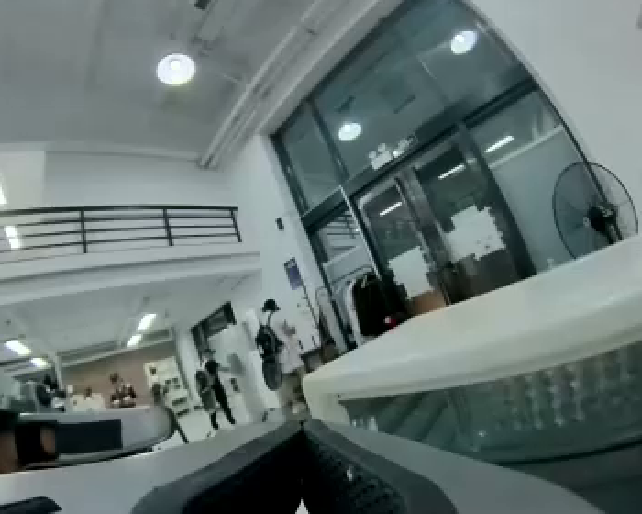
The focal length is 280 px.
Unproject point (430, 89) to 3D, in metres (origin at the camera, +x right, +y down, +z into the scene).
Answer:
(1.245, -1.928, 2.870)

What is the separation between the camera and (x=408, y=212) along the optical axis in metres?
3.167

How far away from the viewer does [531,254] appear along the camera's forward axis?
2.322m

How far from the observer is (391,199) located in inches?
129.85

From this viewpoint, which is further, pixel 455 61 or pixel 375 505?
pixel 455 61

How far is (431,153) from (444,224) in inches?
31.77

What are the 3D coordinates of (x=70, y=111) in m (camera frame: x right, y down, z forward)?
(-3.411, -2.147, 2.829)

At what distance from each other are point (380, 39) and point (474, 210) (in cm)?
256.2

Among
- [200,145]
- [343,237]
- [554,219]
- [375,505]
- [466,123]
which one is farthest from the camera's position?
[200,145]

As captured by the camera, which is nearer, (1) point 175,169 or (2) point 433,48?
(2) point 433,48

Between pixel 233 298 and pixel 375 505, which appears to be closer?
pixel 375 505

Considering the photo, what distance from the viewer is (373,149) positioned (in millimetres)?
3415

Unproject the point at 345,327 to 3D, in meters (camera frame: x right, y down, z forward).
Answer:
(0.344, 0.954, 3.668)

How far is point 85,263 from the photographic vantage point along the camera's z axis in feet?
8.695

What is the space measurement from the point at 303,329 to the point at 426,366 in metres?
3.824

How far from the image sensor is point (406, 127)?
3.101 meters

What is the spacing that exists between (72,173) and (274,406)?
4.576 meters

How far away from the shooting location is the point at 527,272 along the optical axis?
2346mm

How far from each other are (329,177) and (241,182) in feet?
5.578

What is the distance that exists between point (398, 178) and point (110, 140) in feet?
14.239

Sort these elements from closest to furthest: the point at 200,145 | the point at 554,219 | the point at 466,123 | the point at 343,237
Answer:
the point at 554,219
the point at 466,123
the point at 343,237
the point at 200,145

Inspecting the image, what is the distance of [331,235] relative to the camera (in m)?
3.965

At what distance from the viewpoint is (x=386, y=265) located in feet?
11.092
